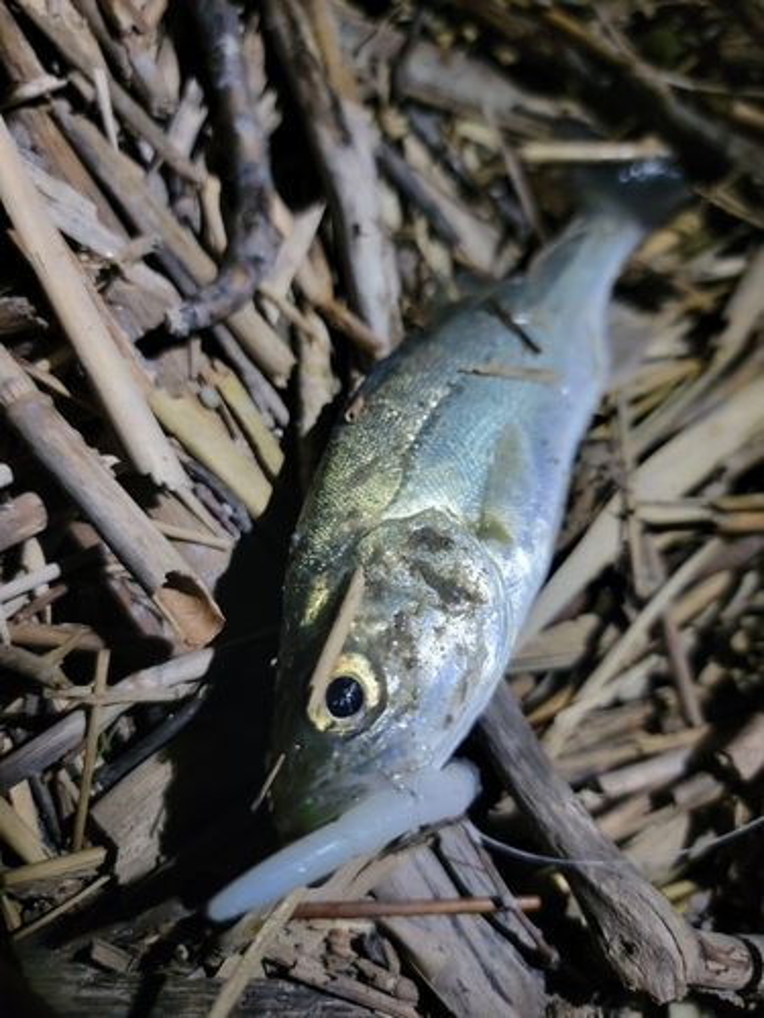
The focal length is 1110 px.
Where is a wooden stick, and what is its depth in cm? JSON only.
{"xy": [172, 241], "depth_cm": 24.9}
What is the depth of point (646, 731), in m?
0.25
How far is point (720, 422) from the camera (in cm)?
27.7
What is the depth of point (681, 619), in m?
0.26
